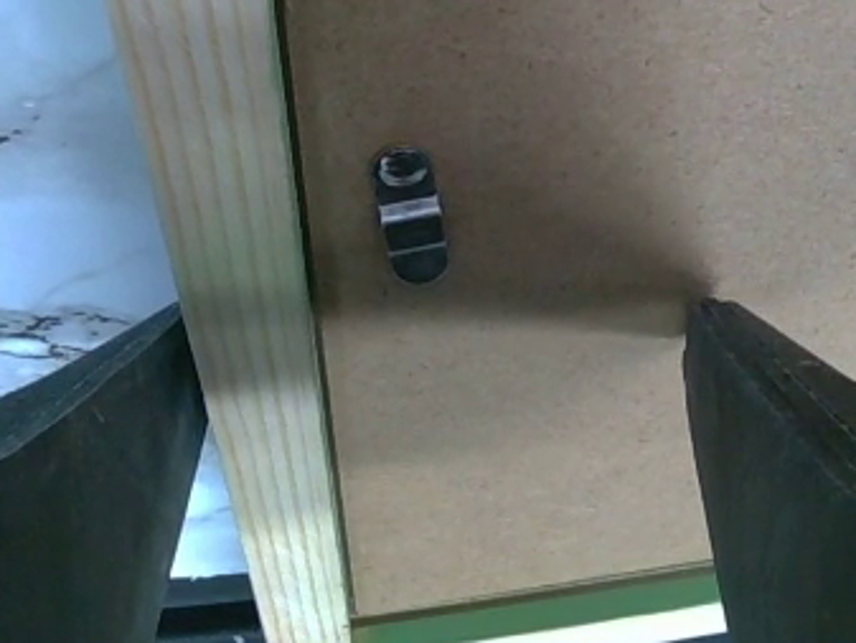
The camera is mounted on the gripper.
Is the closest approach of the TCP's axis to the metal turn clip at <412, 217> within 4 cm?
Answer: Yes
